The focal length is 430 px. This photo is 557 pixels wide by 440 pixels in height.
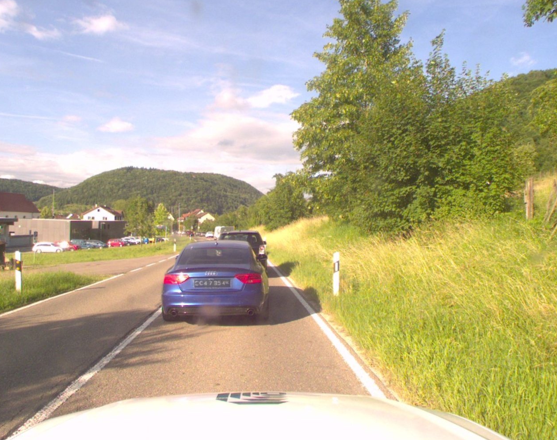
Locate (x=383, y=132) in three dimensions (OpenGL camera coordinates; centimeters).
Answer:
(403, 337, -1714)

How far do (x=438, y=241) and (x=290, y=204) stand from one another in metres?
45.8

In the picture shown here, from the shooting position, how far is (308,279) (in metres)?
12.1

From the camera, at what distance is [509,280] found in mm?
7001

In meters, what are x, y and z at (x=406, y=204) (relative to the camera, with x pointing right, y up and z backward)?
(5.28, 0.63, -18.55)

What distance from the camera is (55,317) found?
7.39 meters

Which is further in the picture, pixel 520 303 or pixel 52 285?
pixel 52 285

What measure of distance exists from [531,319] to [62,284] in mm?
10719

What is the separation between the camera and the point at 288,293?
1070 cm

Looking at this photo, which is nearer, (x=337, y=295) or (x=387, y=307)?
(x=387, y=307)

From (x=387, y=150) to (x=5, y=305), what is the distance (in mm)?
14152

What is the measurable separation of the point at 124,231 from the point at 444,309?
55651 mm

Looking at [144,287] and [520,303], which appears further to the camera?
[144,287]

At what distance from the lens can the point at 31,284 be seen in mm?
10439

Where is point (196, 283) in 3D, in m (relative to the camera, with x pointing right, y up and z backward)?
(-1.25, -0.94, -6.33)

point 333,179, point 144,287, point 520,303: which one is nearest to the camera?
point 520,303

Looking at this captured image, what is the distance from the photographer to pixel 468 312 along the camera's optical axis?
632 cm

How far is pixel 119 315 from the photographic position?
7692 mm

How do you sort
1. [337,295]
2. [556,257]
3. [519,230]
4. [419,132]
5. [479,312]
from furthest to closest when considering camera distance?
1. [419,132]
2. [519,230]
3. [337,295]
4. [556,257]
5. [479,312]

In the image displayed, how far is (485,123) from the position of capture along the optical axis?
53.5 ft

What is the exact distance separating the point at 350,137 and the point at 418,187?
18.6 ft

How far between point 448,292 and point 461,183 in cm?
1169

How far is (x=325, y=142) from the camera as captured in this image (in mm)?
23654
